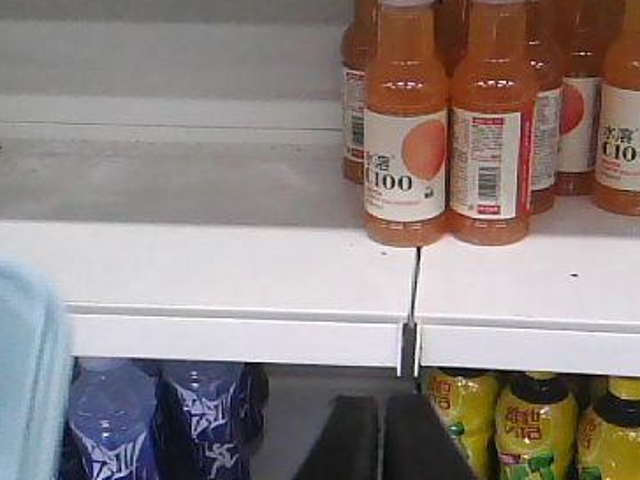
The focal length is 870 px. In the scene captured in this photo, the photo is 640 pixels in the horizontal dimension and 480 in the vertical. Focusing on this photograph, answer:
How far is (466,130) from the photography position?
2.043 ft

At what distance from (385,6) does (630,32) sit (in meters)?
0.201

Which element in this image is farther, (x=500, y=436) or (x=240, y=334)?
(x=500, y=436)

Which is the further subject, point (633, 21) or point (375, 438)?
point (633, 21)

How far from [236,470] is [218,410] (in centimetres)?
7.2

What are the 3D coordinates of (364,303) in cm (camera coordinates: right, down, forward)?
(3.0, 4.3, 58.4)

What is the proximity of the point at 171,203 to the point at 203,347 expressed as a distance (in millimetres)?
205

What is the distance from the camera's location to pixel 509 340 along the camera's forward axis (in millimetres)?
552

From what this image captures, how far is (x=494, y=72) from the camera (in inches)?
23.86

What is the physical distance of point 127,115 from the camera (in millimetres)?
900

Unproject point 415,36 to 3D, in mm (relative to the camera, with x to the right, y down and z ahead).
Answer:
(67, -143, 604)

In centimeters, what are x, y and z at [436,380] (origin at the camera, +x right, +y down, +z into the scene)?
(9.9, 12.0, 73.6)

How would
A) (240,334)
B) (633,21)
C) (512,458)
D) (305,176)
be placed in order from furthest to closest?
(305,176), (512,458), (633,21), (240,334)

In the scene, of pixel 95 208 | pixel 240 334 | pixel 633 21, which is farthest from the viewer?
pixel 95 208

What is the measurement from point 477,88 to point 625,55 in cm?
13.8

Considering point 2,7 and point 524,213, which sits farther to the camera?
point 2,7

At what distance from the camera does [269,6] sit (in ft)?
2.748

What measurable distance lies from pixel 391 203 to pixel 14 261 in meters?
0.282

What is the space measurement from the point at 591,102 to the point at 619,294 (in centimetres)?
19.2

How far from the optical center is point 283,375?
101.6 cm

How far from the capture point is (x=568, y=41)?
2.259 ft

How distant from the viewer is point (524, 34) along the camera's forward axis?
0.605 metres

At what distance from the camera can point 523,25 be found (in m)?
0.600
